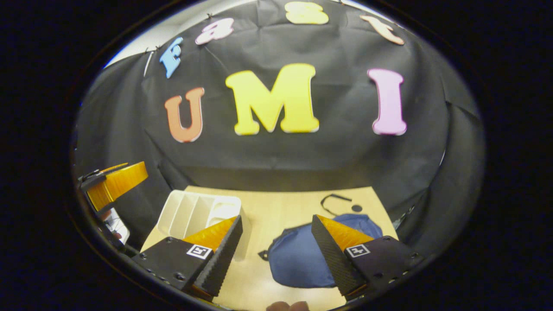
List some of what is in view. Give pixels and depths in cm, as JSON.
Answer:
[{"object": "loose black strap", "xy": [324, 201], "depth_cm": 61.6}, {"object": "wooden table", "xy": [281, 203], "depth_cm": 64.2}, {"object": "blue schoolbag", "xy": [298, 263], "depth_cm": 30.4}, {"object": "white bookshelf", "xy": [194, 211], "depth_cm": 40.2}]

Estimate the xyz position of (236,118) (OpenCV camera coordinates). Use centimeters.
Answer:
(-17.2, -19.6, 54.7)

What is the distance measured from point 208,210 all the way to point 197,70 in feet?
2.321

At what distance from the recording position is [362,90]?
0.387m

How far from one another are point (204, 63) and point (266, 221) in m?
0.862

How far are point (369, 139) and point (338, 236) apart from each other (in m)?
0.520

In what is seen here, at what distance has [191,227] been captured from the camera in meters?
0.360

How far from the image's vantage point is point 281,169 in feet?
2.027

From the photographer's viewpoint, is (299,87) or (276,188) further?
(276,188)

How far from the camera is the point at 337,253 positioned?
7.0 centimetres

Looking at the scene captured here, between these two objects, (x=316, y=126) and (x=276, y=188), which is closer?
(x=316, y=126)

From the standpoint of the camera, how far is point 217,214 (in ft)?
1.287

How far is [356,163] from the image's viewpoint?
1.767 feet

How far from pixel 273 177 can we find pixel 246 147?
0.661 ft

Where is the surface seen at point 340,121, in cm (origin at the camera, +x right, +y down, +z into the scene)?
(23.8, -16.1, 46.7)

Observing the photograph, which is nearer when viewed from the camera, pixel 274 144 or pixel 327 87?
pixel 327 87

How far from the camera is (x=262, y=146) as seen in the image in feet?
1.927

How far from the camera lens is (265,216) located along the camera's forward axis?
1.888 ft
